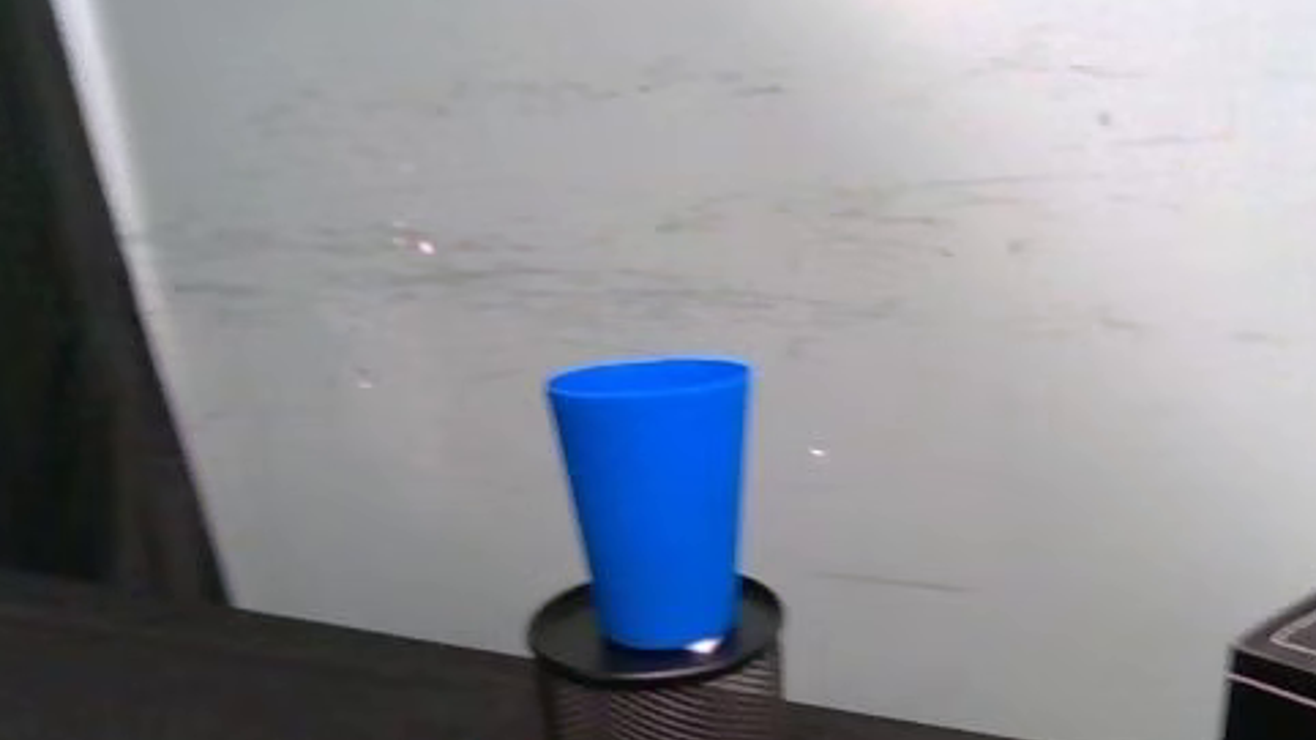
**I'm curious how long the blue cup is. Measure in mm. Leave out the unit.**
97

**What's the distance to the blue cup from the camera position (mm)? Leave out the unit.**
307

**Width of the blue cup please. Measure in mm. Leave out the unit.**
50

